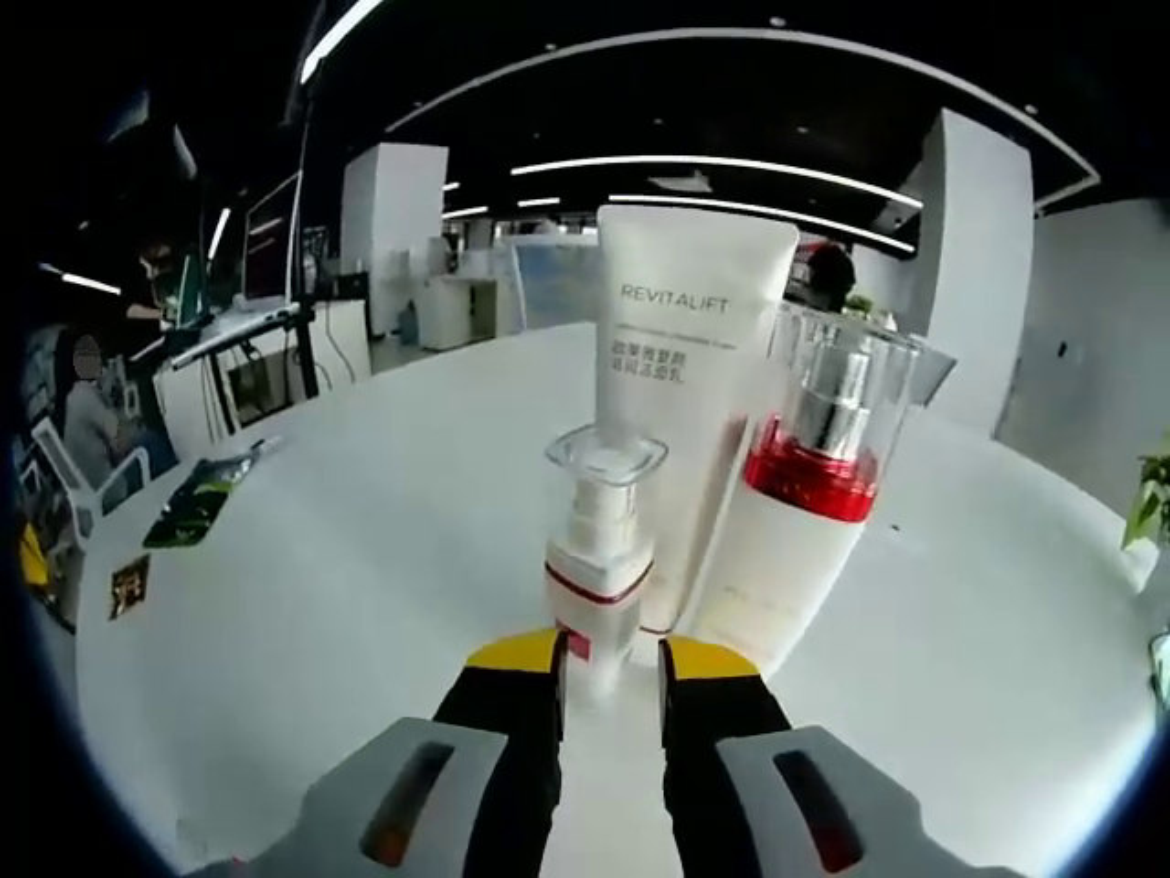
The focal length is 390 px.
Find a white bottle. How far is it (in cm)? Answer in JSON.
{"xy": [598, 558], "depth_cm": 10.4}
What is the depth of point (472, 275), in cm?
293.2
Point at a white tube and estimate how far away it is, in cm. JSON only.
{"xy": [697, 278], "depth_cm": 9.4}
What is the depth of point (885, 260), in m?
4.082
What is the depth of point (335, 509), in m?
0.242
